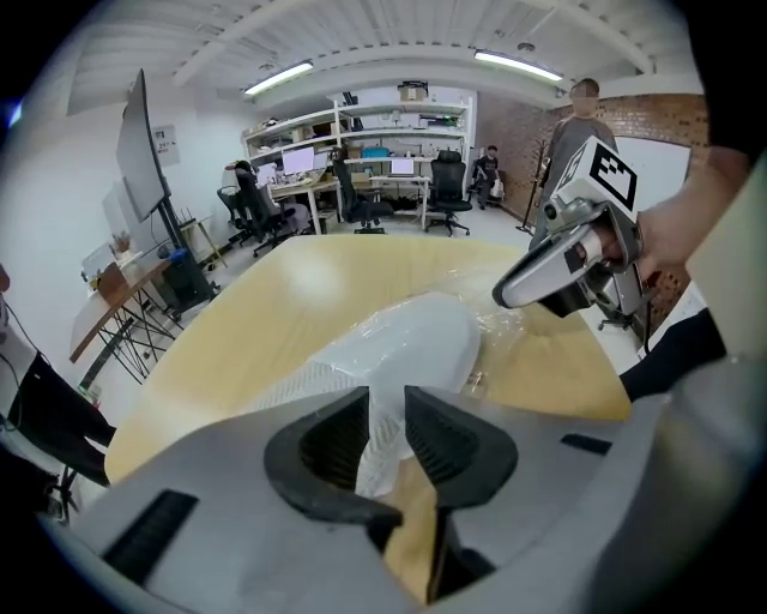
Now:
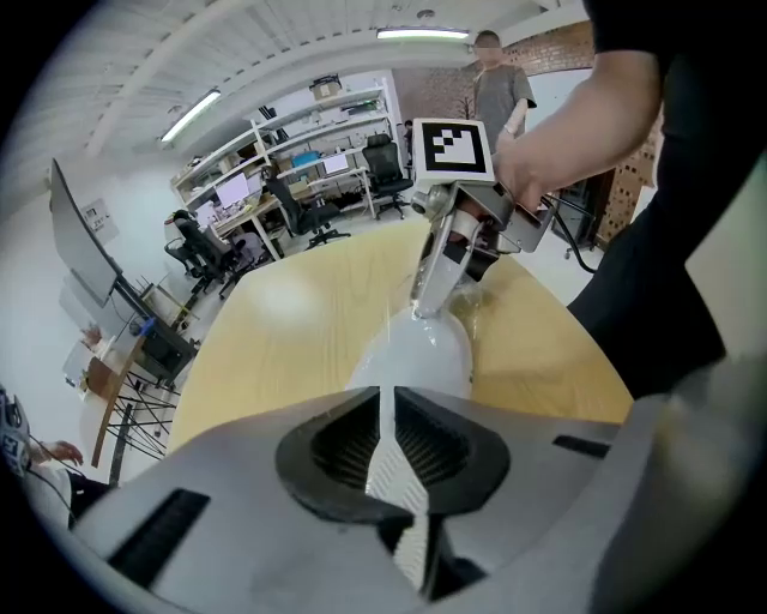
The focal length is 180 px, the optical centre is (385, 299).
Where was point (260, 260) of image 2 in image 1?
[303, 233]
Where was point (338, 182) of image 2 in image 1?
[399, 185]
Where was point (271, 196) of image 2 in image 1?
[332, 177]
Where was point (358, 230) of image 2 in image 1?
[406, 235]
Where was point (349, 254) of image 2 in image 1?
[410, 251]
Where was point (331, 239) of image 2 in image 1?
[378, 234]
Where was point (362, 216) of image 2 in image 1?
[411, 224]
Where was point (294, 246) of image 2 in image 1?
[338, 231]
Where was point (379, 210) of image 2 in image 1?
[429, 223]
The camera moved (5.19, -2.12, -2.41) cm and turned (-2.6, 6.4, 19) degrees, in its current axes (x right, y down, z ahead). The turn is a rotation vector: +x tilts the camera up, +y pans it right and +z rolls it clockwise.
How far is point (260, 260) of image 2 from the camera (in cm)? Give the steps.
In image 1: (303, 233)
Lens distortion: too large to triangulate
Depth by eye ≈ 226.9 cm
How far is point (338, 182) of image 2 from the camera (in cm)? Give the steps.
In image 1: (399, 185)
Lens distortion: too large to triangulate
Depth by eye ≈ 260.0 cm
